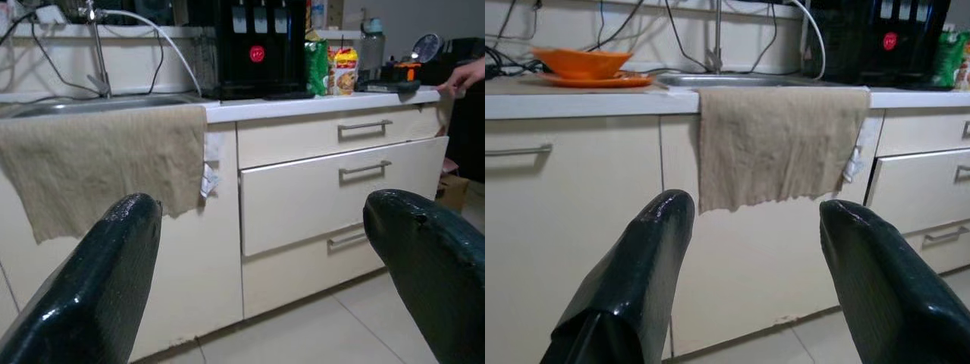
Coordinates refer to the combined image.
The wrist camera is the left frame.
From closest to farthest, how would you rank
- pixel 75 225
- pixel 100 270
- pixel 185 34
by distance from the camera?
pixel 100 270
pixel 75 225
pixel 185 34

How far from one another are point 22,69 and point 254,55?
771 millimetres

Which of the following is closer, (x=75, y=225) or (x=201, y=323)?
(x=75, y=225)

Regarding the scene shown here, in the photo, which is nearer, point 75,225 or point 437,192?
point 75,225

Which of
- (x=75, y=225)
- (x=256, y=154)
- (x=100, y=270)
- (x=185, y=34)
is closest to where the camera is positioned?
(x=100, y=270)

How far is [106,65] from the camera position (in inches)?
43.24

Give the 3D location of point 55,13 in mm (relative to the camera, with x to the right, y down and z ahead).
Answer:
(-570, -512, 953)

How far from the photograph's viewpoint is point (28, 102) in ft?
3.42

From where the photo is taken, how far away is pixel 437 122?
40.64 inches

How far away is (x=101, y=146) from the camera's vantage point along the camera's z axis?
2.069ft

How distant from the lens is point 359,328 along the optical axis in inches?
40.38

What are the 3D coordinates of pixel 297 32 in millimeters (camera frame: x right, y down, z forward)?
(177, -433, 904)

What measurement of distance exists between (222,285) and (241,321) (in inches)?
10.13

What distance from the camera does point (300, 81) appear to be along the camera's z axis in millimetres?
933

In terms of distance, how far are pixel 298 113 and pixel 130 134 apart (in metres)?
0.43

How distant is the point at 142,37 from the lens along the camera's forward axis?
1.09 m

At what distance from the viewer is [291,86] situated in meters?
0.92

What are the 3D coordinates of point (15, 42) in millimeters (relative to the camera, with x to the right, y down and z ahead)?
(-717, -433, 981)

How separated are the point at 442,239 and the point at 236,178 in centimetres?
74.2

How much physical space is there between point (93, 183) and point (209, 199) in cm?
28.1

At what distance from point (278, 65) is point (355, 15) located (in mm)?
663

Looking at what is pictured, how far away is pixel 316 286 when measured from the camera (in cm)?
107.0

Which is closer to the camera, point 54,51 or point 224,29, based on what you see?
point 224,29
